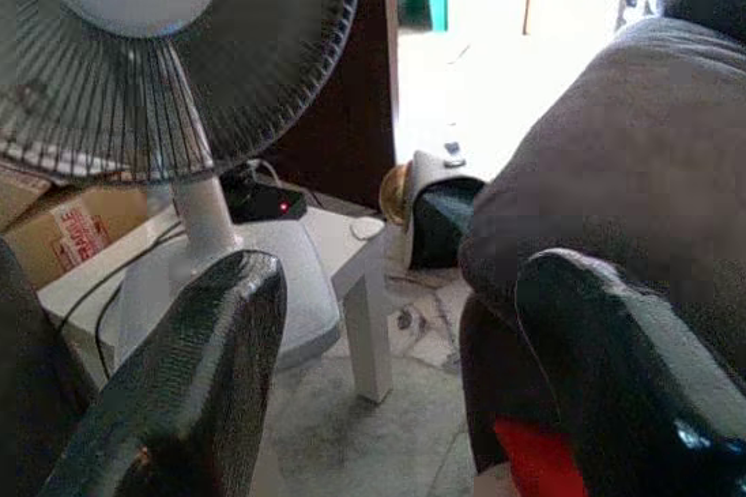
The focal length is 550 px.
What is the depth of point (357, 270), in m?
0.758
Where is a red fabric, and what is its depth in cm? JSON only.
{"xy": [547, 478], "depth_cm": 38.9}
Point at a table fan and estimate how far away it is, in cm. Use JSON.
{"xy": [115, 46], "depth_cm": 34.3}
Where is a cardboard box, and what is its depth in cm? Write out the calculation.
Location: (70, 226)
Edges: (59, 193), (96, 252)
Size in pixels = √((96 - 59)² + (252 - 193)²) = 70 px
True size ≈ 10.1 cm
Distance = focal length × true size / size in pixels = 550 × 10.1 / 70 = 79.4 cm
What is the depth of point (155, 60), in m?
0.364
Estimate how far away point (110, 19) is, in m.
0.313
